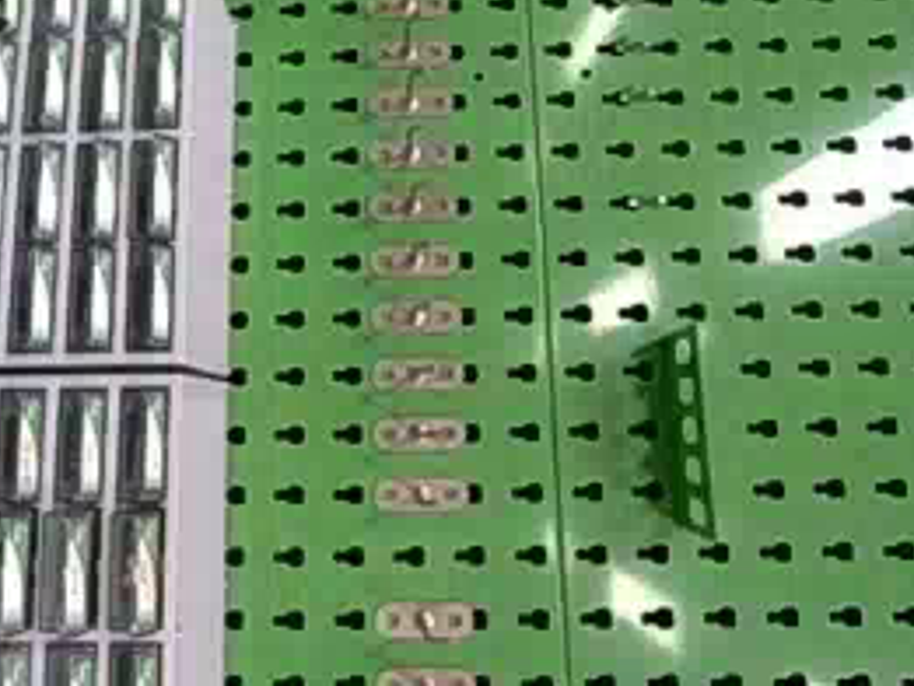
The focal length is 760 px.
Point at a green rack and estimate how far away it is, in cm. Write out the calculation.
Location: (684, 432)
Endpoints: (668, 335), (683, 527)
Size in pixels = √((683 − 668)² + (527 − 335)²) = 193 px
Actual size ≈ 15.4 cm
Depth = focal length × actual size / size in pixels = 760 × 15.4 / 193 = 60.6 cm
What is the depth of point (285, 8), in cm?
73.2
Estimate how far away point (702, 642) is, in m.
0.60
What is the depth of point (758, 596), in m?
0.60
